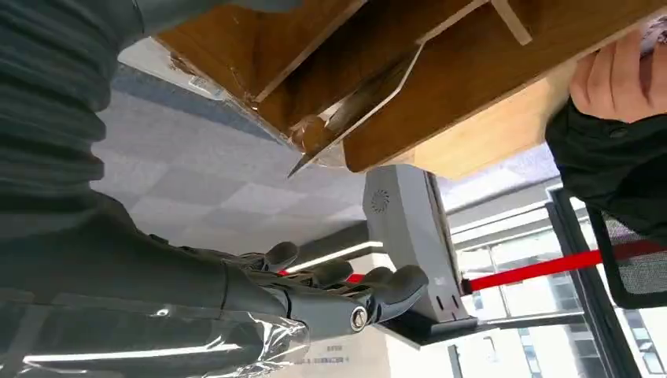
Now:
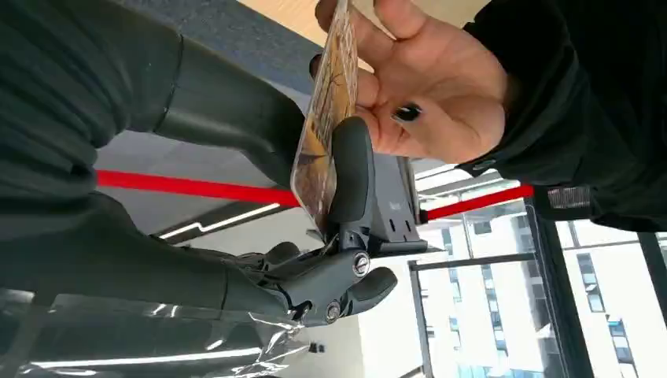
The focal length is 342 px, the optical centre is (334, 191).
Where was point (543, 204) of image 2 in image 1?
[615, 285]
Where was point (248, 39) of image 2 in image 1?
hidden
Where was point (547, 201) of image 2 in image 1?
[619, 284]
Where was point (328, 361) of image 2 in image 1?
out of view
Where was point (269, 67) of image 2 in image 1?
hidden
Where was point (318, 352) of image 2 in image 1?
out of view
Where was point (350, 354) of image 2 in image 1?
out of view
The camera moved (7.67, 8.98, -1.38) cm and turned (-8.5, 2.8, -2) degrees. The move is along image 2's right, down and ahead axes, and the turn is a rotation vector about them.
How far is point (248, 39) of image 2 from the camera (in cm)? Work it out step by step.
Same point in image 1: hidden, so can't triangulate
Depth by eye ≈ 151.2 cm
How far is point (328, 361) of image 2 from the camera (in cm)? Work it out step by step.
Same point in image 1: out of view, so can't triangulate
Depth by eye ≈ 306.0 cm
